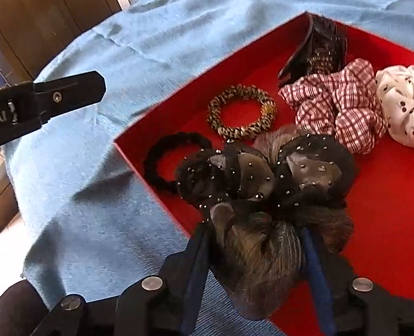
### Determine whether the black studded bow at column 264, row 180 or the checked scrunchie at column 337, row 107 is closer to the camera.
black studded bow

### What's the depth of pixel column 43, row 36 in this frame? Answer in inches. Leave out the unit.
28.8

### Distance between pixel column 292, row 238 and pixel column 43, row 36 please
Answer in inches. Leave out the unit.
38.0

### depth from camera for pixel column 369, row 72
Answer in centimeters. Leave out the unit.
17.0

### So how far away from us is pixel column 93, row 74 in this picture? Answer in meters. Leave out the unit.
0.146

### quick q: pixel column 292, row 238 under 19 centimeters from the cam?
yes

